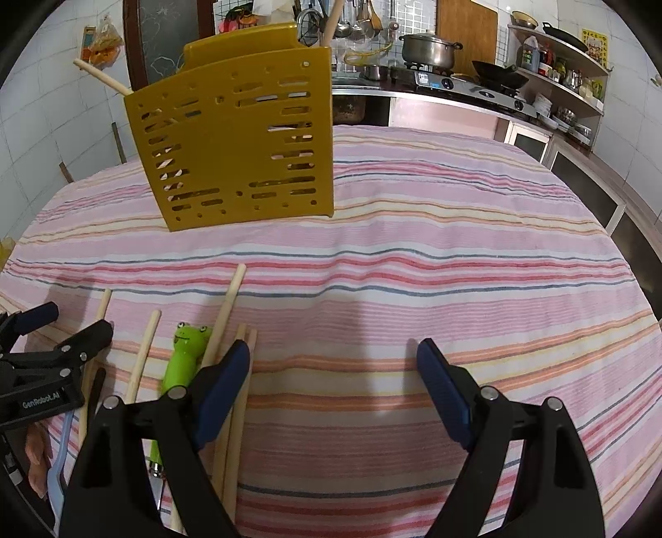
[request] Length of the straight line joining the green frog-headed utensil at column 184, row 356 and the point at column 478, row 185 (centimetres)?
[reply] ~30.3 cm
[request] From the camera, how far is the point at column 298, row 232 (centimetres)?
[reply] ~18.5 cm
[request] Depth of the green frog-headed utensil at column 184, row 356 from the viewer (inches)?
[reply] ~4.4 in
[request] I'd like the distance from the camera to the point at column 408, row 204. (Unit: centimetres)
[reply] ~20.6 cm
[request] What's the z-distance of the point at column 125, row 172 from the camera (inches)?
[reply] ~12.2 in
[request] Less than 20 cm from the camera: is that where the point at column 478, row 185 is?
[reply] No
